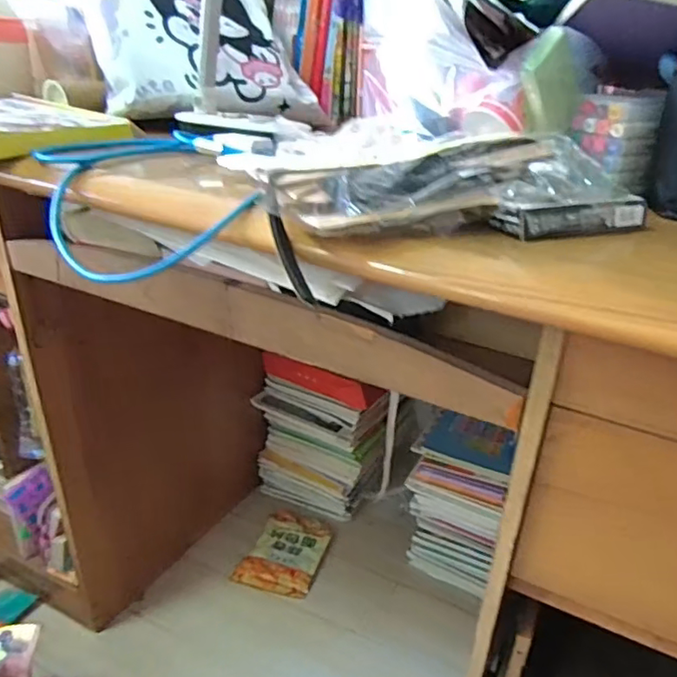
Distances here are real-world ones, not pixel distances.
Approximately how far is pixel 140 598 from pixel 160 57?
87.3 cm

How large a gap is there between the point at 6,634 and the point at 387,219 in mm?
770

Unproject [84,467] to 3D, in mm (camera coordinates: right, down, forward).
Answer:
(-352, 185, 854)

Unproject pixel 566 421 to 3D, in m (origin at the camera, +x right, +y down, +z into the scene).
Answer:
(0.173, 0.063, 0.403)

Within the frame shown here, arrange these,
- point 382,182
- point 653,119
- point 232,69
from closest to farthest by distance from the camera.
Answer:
point 382,182, point 653,119, point 232,69

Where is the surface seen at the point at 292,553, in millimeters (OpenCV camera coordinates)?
(-81, 415, 1095)

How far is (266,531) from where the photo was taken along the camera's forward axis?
1.138m

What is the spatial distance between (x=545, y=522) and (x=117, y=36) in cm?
71.6

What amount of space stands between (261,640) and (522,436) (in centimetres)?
72.3

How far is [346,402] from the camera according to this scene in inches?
42.42

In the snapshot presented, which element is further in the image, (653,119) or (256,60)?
(256,60)

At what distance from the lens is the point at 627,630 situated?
1.464ft

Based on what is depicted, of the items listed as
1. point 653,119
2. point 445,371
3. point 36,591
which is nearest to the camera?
point 445,371

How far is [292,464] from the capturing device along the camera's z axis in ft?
3.971

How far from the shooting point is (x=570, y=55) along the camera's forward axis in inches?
20.45

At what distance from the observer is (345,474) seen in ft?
3.761

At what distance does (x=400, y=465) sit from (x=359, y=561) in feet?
0.661

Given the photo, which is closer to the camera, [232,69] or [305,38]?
[232,69]

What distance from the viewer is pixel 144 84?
0.714 metres

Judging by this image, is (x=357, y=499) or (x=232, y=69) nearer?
(x=232, y=69)

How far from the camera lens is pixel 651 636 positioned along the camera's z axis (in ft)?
1.430

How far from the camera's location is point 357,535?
1140 millimetres

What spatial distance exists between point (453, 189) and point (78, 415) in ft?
2.108
